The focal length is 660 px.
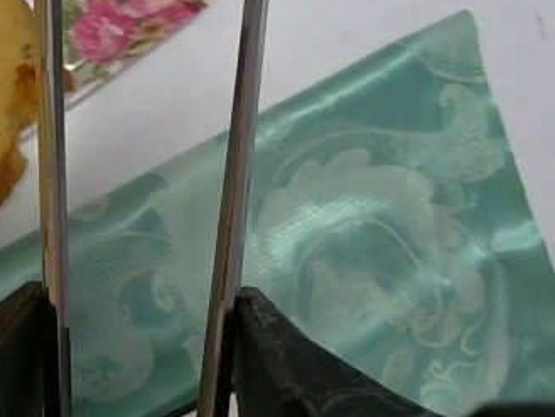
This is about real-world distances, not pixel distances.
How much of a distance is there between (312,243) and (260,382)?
21.2cm

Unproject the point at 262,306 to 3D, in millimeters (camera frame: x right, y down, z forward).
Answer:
(-3, 19, 127)

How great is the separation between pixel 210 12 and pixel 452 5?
12.7 cm

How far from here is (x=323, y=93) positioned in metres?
0.307

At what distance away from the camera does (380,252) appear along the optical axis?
33.0cm

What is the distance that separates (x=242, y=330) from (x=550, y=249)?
29.9 centimetres

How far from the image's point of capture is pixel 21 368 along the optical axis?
0.112 meters

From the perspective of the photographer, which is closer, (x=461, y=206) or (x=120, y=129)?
(x=120, y=129)

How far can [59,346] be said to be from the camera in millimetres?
139

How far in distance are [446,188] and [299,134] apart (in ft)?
0.287

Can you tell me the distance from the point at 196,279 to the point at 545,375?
21.1cm

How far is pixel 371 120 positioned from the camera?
321 millimetres

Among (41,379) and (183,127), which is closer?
(41,379)

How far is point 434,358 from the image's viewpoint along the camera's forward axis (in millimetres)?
351

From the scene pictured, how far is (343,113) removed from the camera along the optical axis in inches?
12.31

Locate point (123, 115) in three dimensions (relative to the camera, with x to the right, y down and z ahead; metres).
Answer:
(-0.064, -0.039, 0.272)

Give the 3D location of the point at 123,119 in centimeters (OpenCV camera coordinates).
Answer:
(-6.4, -3.7, 27.2)

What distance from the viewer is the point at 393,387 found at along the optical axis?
342 millimetres

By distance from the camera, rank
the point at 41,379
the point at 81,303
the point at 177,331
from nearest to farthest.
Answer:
the point at 41,379 < the point at 81,303 < the point at 177,331

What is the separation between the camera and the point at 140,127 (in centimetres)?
27.6

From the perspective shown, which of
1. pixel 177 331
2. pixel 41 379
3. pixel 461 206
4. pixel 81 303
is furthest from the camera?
pixel 461 206

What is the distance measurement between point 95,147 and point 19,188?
0.035 m
